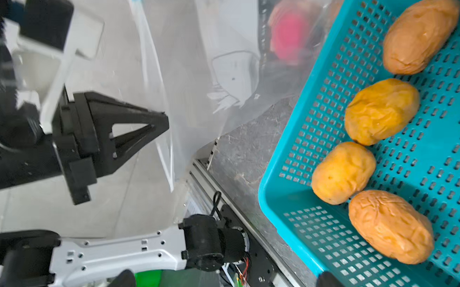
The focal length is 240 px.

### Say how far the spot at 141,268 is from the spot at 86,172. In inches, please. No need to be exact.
10

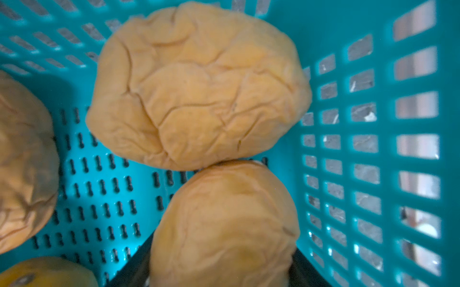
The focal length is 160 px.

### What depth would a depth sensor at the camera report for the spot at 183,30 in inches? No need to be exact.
2

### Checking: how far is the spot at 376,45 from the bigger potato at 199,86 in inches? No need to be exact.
2

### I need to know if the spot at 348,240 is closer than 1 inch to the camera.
No.

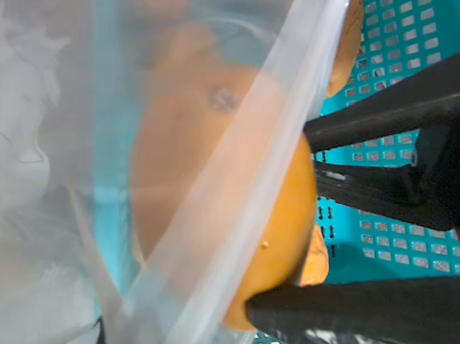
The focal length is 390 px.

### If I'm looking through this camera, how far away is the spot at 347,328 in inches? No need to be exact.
4

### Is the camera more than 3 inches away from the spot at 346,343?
Yes.

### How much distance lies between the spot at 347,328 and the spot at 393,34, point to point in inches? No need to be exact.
11

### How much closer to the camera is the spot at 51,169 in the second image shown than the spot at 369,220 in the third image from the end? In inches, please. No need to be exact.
7

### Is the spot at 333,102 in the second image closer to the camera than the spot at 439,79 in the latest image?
Yes.

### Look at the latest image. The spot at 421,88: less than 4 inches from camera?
No.

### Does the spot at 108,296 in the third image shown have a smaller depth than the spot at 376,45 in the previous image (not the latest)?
No.

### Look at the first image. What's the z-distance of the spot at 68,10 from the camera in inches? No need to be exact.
6

